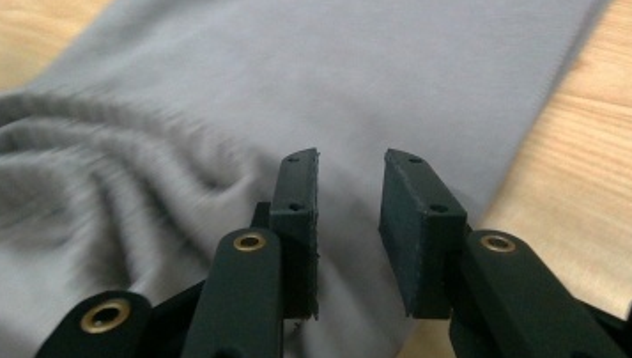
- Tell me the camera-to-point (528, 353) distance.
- 49 millimeters.
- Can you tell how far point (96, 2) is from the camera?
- 235 millimeters.
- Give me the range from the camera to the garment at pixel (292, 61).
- 180 millimeters.
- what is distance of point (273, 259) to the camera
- 68 millimeters.
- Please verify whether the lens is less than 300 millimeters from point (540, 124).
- Yes.
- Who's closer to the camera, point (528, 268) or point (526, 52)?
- Point (528, 268).
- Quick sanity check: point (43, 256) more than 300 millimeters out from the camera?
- No.
